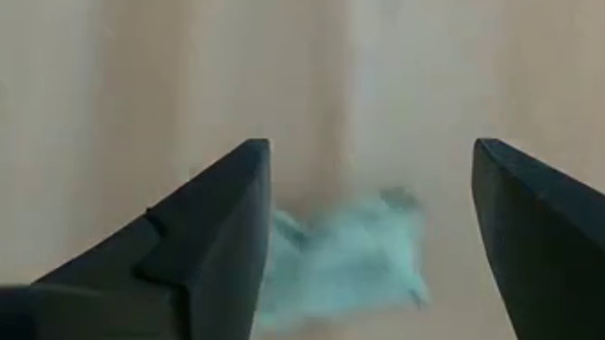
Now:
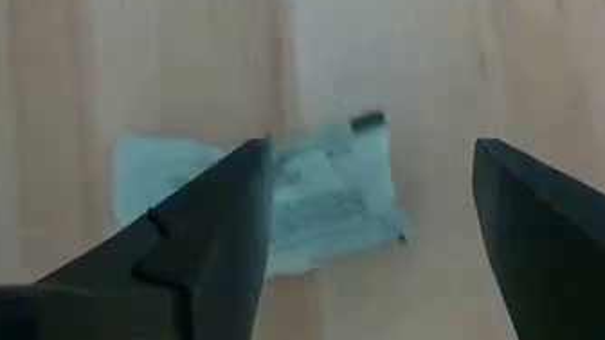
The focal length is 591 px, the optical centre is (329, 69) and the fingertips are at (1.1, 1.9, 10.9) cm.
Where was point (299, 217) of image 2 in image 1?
[333, 273]
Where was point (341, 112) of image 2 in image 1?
[380, 183]
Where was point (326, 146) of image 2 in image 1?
[364, 212]
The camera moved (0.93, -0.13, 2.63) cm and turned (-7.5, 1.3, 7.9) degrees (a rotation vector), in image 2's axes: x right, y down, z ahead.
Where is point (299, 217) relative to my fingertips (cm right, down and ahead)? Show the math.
Same point in image 1: (333, 273)
Lens distortion: small
Without the rotation = (333, 273) rotated by (7.5, -1.3, -7.9) degrees = (342, 188)
Parallax in x = 342 - 299 = 43 px
Pixels from centre = 342 - 329 = 13 px
Depth = (focal length * move right - pixels from centre * move ahead) / parallax = (591 * 0.93 - 13 * 2.63) / 43 = (549.63 - 34.19) / 43 = 515.44 / 43 = 12.0 cm
Right of the camera = (x - centre x) * depth / focal length = (299 - 329) * 12.0 / 591 = -0.6 cm
Down from the camera = (y - centre y) * depth / focal length = (217 - 69) * 12.0 / 591 = 3.0 cm
From the fingertips = (right, down, depth) - fingertips = (-0.6, 3.0, 12.0) - (1.1, 1.9, 10.9) = (-1.7, 1.1, 1.1) cm
Between the fingers? maybe
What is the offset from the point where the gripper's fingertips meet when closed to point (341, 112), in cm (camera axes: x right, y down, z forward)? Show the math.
Same point in image 1: (380, 183)
Lens distortion: small
Without the rotation = (380, 183) rotated by (7.5, -1.3, -7.9) degrees = (375, 97)
Parallax in x = 375 - 341 = 34 px
Pixels from centre = 375 - 329 = 46 px
Depth = (focal length * move right - pixels from centre * move ahead) / parallax = (591 * 0.93 - 46 * 2.63) / 34 = (549.63 - 120.98) / 34 = 428.65 / 34 = 12.6 cm
Right of the camera = (x - centre x) * depth / focal length = (341 - 329) * 12.6 / 591 = 0.3 cm
Down from the camera = (y - centre y) * depth / focal length = (112 - 69) * 12.6 / 591 = 0.9 cm
From the fingertips = (right, down, depth) - fingertips = (0.3, 0.9, 12.6) - (1.1, 1.9, 10.9) = (-0.8, -1.0, 1.7) cm
Between the fingers? no
